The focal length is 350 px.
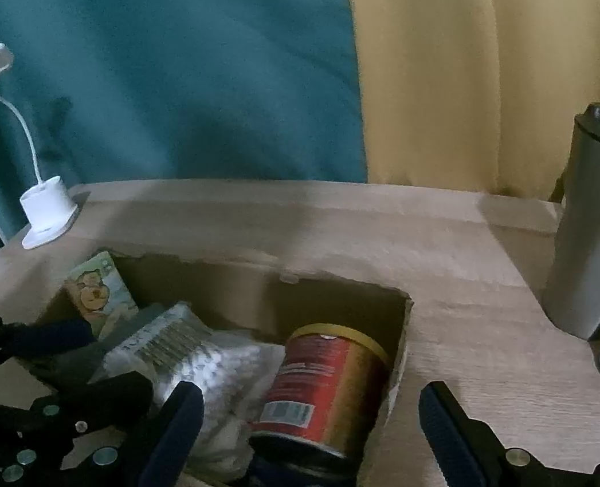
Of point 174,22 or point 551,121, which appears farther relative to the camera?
point 174,22

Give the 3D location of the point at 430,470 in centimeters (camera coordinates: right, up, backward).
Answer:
(7.4, -12.7, -15.9)

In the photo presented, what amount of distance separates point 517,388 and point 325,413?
149 millimetres

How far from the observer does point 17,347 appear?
0.484ft

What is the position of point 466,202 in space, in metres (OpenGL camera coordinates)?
(0.195, 0.053, -0.384)

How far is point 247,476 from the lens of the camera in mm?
154

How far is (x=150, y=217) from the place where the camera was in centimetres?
46.1

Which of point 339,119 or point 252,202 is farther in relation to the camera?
point 252,202

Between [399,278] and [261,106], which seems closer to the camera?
[399,278]

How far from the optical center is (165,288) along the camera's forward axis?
264 mm

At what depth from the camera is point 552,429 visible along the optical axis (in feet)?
0.515

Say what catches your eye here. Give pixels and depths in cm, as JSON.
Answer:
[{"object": "teal curtain", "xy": [179, 59], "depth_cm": 39.5}, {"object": "wooden table", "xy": [459, 271], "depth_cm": 29.1}, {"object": "white desk lamp", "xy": [41, 202], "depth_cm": 46.3}, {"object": "yellow curtain", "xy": [517, 48], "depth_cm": 27.0}, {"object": "red can", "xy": [322, 397], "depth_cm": 13.7}]

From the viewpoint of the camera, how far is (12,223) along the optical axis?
1.741 feet

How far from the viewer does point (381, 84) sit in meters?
0.354

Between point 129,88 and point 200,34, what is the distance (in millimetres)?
151

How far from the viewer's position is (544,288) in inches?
10.05

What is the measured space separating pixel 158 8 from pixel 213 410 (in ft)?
1.466

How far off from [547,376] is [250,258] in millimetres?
283
